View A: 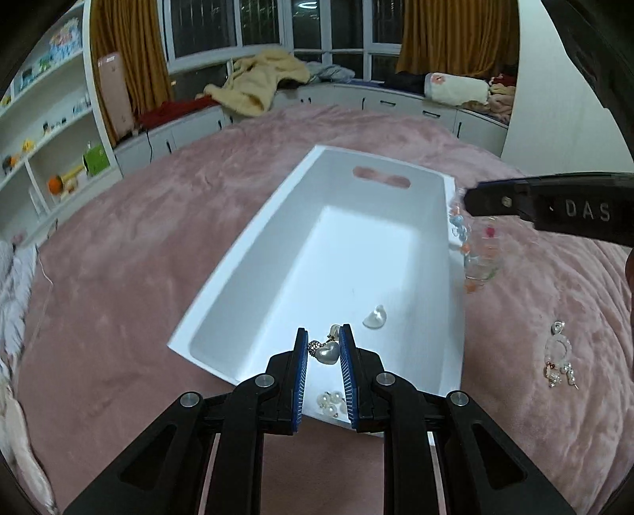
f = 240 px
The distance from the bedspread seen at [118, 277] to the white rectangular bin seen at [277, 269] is 0.252 meters.
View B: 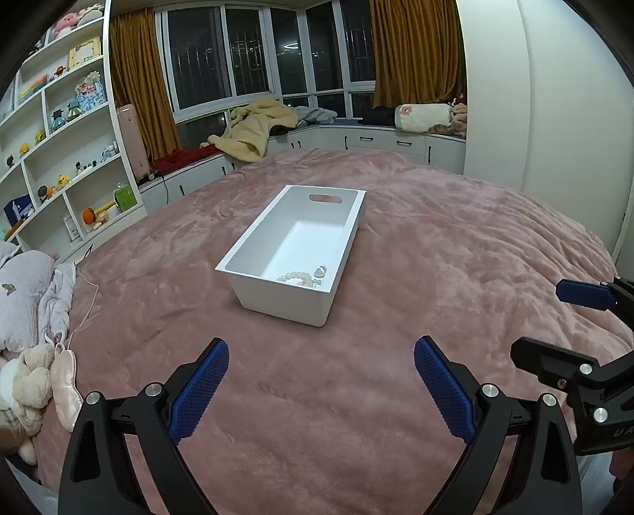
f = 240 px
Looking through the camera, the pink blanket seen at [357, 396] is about 0.294 meters away.
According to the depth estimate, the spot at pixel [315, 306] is 0.343 meters from the camera.
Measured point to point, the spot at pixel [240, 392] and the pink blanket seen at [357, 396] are 0.162 meters apart.
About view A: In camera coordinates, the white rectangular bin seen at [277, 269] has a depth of 0.253 meters.
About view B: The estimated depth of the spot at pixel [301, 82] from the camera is 2.338 meters.
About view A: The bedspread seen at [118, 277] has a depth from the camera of 0.268 meters.
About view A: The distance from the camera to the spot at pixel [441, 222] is 0.228 meters.
